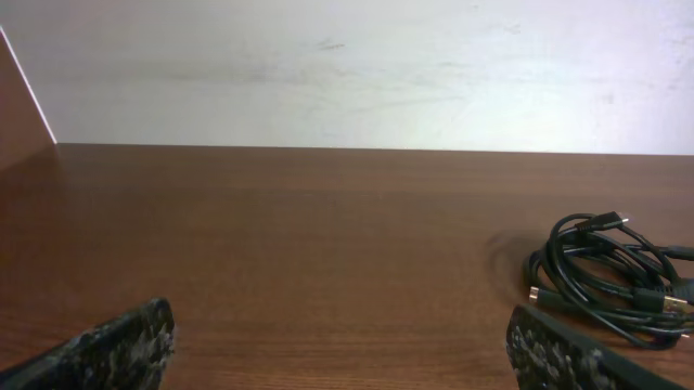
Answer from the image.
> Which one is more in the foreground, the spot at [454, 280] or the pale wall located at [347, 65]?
spot at [454, 280]
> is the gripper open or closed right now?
it's open
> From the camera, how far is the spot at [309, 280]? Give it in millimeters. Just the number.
347
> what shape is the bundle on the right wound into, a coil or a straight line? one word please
coil
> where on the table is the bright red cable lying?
the cable's black, on the right side
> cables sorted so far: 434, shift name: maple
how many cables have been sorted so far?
434 cables
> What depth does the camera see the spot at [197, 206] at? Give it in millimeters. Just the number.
462
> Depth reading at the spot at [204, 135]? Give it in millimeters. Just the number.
635
